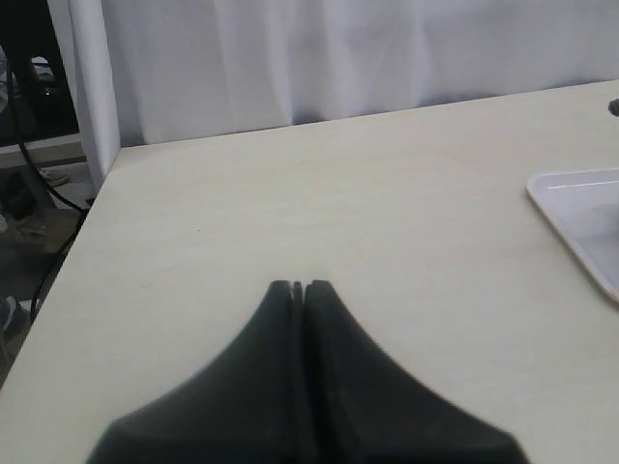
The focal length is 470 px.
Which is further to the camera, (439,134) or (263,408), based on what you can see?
(439,134)

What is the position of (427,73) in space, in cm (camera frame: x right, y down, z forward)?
(16.3, -18.6, 65.0)

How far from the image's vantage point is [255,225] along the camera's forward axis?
47.3 cm

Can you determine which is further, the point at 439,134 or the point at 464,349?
the point at 439,134

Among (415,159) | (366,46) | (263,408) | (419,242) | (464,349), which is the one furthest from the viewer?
(366,46)

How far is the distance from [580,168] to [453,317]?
259 millimetres

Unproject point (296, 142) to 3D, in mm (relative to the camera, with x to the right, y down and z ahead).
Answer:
(-15, -88, 619)

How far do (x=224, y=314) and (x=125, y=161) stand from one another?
335 mm

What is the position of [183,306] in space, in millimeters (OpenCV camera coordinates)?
(-101, 79, 388)

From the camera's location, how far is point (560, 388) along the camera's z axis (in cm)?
29.5

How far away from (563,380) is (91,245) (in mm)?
418

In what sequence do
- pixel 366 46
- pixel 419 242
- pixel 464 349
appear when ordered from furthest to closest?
pixel 366 46 → pixel 419 242 → pixel 464 349

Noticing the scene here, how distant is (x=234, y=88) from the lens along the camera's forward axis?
630mm

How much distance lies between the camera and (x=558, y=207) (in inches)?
17.54

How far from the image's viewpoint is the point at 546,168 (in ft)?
1.649

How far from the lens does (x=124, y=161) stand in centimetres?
62.4

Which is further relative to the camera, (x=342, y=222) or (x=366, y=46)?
(x=366, y=46)

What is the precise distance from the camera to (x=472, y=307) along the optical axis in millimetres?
355

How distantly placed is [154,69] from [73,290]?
0.311 meters

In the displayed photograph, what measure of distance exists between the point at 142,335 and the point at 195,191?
0.686 ft

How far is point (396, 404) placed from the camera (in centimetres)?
6.5

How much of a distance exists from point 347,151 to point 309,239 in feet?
0.579

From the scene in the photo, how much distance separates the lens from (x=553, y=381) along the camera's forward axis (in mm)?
299
